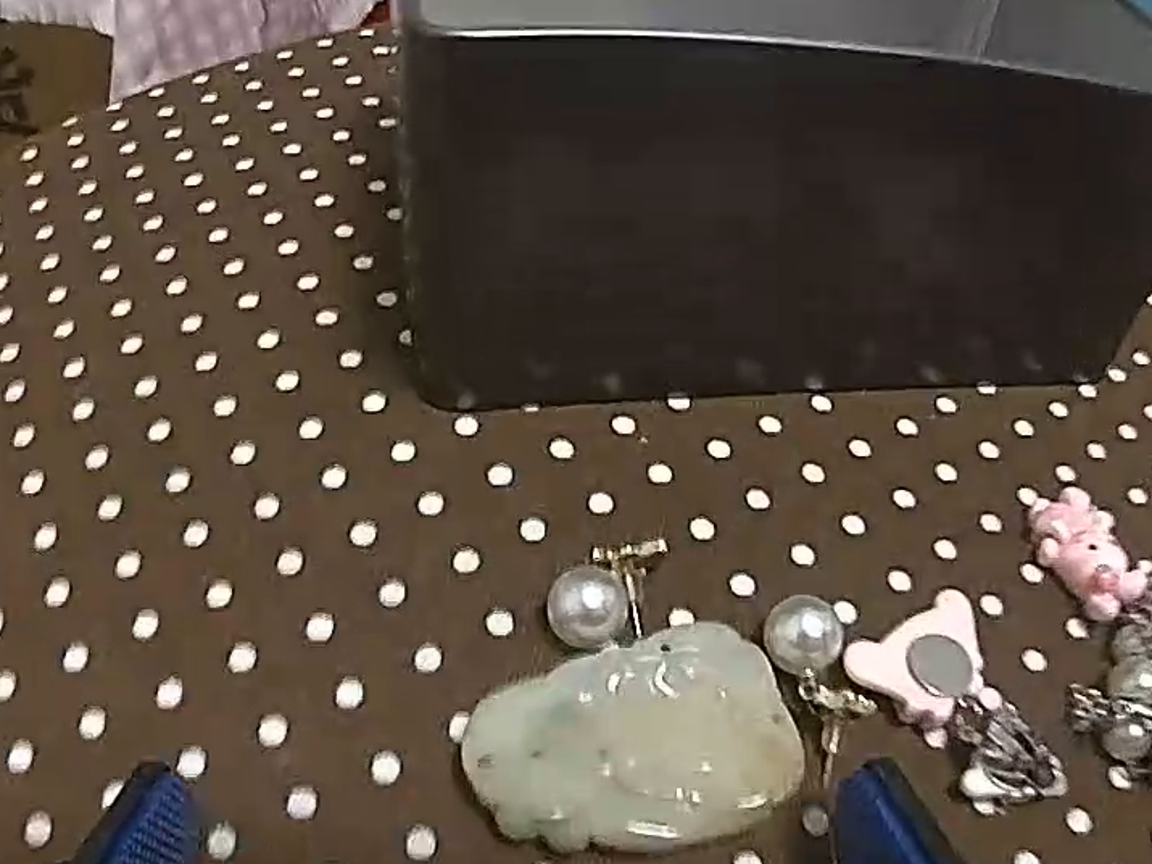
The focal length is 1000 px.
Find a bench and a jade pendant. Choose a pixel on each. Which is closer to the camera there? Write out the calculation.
Bench: pixel (37, 564), depth ~ 14.3 cm
Jade pendant: pixel (634, 745), depth ~ 12.2 cm
Depths: 12.2 < 14.3
Closer to the camera: jade pendant
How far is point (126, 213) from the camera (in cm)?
19.8
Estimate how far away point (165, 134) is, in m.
0.219
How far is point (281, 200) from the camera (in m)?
0.202
